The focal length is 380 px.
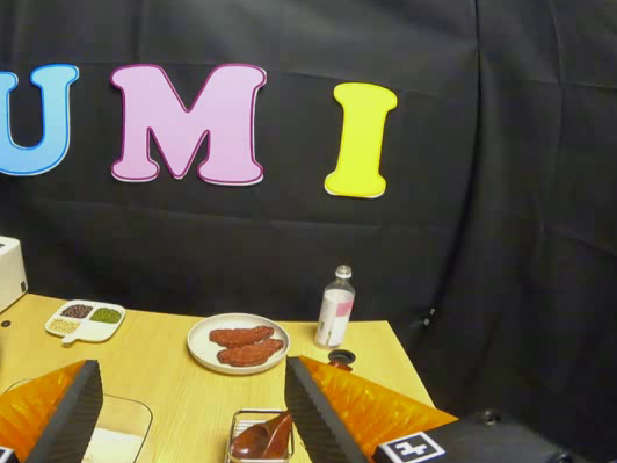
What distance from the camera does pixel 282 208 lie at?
0.887 metres

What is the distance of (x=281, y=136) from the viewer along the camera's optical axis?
32.82 inches

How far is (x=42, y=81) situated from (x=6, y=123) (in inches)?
6.20

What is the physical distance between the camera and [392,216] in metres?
0.963

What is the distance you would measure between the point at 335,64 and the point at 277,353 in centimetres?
73.2

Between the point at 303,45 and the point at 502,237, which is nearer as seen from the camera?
the point at 303,45

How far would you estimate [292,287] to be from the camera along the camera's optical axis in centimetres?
96.3

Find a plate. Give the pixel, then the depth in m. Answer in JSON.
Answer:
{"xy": [240, 342], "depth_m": 0.708}

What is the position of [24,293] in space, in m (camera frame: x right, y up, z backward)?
(-0.686, -0.198, -0.722)

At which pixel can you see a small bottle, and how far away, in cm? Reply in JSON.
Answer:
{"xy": [335, 304], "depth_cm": 70.5}

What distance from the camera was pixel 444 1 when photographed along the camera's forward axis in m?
0.835

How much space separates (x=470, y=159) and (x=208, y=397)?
0.925 m

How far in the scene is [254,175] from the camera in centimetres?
84.7

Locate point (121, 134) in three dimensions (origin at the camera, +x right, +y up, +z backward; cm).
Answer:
(-42.2, 25.6, -75.1)

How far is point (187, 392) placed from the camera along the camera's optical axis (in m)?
0.552

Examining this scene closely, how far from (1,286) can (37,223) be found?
233 millimetres

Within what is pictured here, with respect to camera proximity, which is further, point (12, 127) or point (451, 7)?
point (451, 7)

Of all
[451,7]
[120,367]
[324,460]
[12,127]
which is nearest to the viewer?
[324,460]

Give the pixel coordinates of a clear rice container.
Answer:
[110,458]

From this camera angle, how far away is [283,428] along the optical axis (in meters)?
0.394
